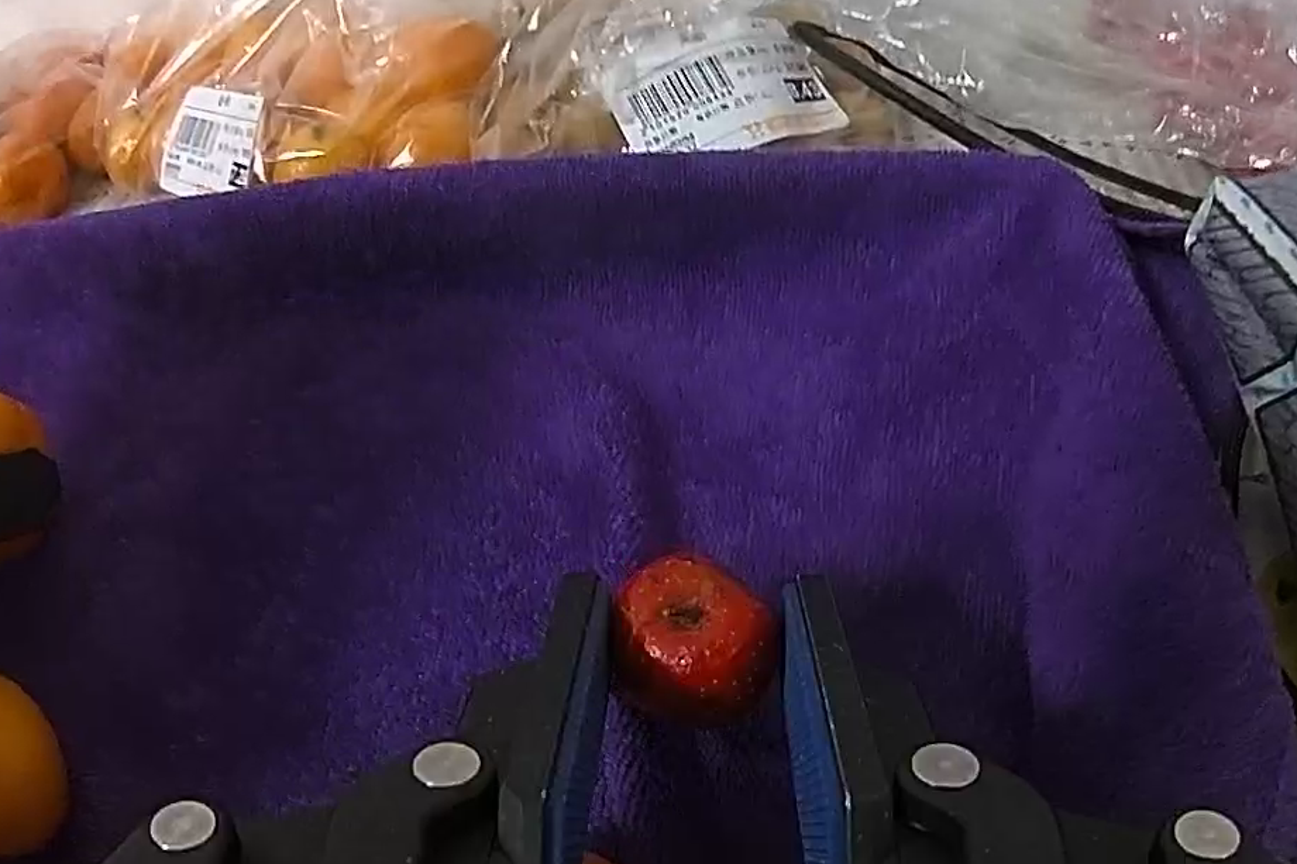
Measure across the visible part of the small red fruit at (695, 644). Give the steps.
True size ~ 2.2 cm
Edges: (691, 721), (701, 557)
Size in the image = sqrt((701 - 691)**2 + (721 - 557)**2) = 164 px
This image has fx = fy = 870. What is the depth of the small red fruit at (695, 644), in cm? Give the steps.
Distance = focal length * true size / size in the image = 870 * 2.2 / 164 = 11.7 cm
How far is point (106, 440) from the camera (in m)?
0.183
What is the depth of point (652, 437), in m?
0.168
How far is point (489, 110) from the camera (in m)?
0.223
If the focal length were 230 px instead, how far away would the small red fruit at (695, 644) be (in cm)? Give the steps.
Distance = focal length * true size / size in the image = 230 * 2.2 / 164 = 3.1 cm
